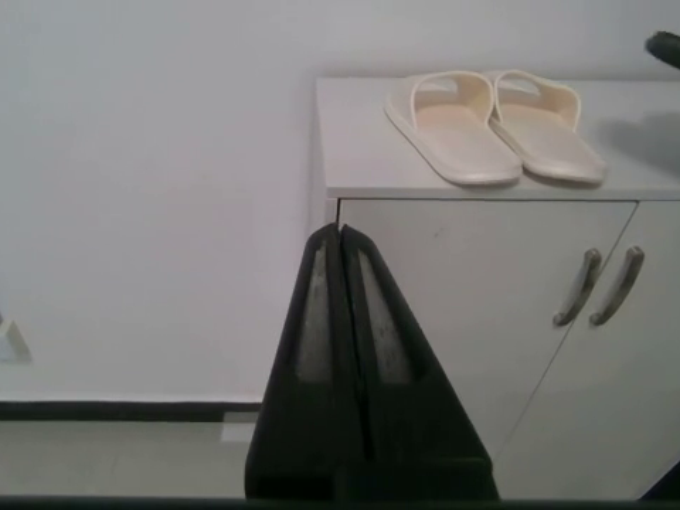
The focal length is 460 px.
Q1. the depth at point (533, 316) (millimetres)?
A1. Around 394 millimetres.

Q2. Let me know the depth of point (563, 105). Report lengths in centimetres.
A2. Roughly 38.6 centimetres.

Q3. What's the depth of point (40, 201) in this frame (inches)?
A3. Estimated at 20.9 inches.

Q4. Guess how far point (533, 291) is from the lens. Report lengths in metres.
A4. Its depth is about 0.376 metres.

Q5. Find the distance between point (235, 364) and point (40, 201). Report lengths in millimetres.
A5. Looks like 379 millimetres.

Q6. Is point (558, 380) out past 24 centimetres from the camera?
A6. Yes.

